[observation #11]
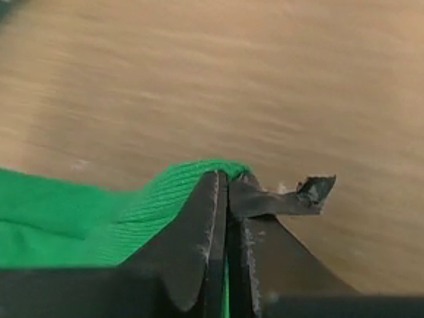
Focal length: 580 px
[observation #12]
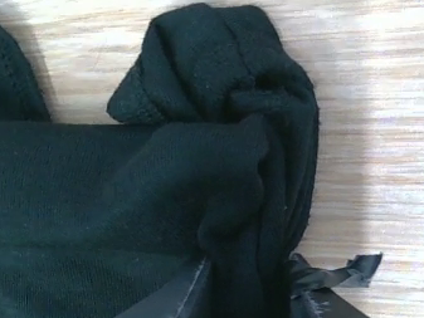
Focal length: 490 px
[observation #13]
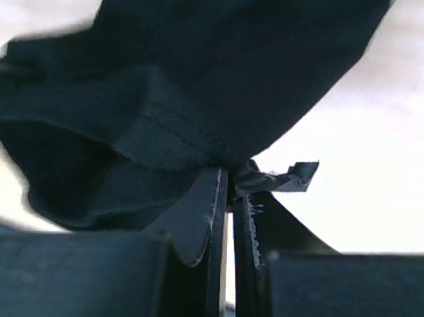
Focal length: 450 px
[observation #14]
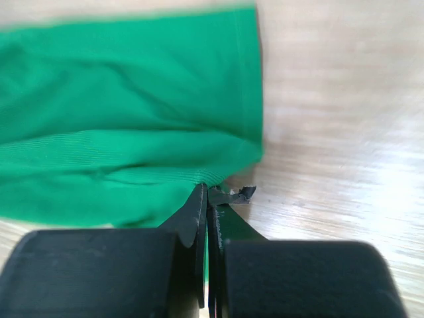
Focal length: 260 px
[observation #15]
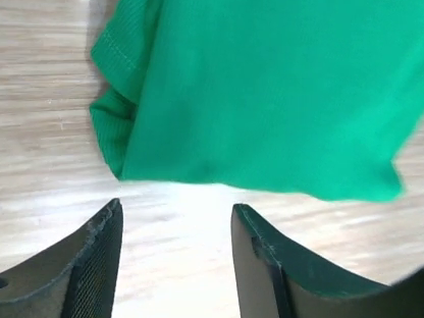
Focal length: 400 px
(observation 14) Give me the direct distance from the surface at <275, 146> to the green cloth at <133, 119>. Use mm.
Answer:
Straight line: 132 millimeters.
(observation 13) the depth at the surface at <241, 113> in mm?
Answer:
Looks like 247 millimeters.
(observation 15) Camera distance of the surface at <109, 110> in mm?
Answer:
It's roughly 181 millimeters from the lens.
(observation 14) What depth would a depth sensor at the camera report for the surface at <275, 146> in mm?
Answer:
It's 215 millimeters away.
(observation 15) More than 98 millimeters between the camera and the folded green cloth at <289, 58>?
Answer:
yes
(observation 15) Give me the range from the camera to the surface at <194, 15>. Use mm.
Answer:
169 millimeters.
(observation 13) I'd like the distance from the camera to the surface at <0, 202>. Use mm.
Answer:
It's 367 millimeters away.
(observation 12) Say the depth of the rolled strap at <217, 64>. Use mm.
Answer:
Roughly 134 millimeters from the viewpoint.
